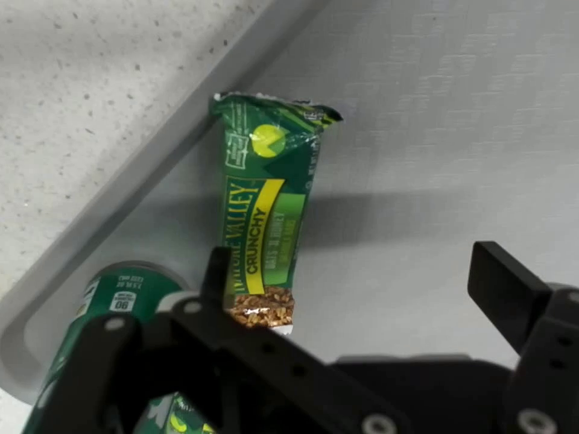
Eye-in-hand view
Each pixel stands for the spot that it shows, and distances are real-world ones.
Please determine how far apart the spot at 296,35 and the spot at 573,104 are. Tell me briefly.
About 13.5 centimeters apart.
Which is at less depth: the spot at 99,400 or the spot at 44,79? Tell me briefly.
It looks like the spot at 99,400 is nearer.
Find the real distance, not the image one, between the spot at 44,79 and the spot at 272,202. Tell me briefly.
It comes to 10.9 centimeters.
